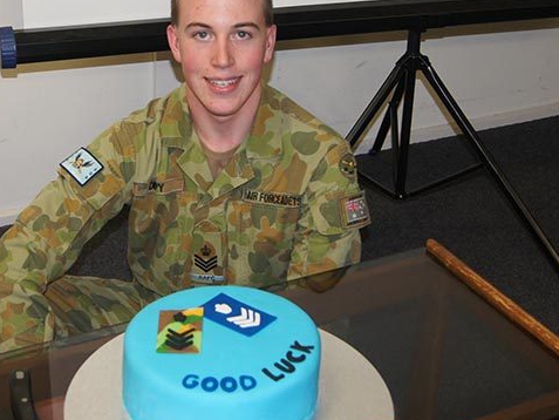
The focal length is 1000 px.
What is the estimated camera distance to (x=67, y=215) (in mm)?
1600

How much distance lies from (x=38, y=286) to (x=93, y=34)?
0.58m

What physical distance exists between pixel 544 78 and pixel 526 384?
7.20ft

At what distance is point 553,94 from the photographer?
3414mm

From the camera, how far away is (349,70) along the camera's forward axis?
2926 mm

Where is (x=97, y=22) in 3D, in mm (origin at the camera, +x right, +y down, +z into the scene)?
(-354, -364, 1958)

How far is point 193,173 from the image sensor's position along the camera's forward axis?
67.3 inches

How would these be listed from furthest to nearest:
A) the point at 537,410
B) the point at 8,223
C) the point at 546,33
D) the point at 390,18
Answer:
the point at 546,33
the point at 8,223
the point at 390,18
the point at 537,410

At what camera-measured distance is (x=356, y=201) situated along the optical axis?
1.68 meters

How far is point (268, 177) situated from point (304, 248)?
13 centimetres

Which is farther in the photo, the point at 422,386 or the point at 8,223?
the point at 8,223

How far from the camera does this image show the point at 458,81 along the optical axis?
3158mm

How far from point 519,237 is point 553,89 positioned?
0.93 meters

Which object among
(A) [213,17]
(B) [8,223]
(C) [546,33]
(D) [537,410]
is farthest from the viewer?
(C) [546,33]

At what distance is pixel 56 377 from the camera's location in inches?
49.9

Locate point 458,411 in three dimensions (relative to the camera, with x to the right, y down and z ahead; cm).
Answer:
(23, 26, 128)

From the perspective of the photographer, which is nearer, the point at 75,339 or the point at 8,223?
the point at 75,339

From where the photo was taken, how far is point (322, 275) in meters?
1.53

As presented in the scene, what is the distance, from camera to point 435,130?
320 centimetres

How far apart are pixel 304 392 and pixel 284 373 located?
38 millimetres

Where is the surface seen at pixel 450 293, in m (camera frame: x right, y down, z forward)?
(0.26, 0.13, 1.54)

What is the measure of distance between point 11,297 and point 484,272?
52.5 inches

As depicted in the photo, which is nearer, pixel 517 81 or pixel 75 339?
pixel 75 339
